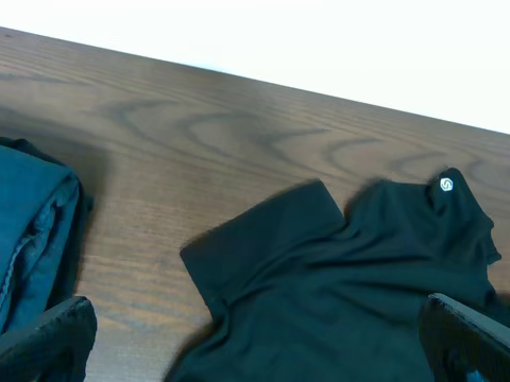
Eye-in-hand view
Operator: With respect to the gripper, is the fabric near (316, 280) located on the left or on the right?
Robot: right
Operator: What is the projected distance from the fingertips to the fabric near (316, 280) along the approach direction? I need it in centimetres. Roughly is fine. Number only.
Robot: 26
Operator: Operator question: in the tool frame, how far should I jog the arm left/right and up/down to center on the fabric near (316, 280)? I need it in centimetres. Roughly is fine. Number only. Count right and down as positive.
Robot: (7, 21)
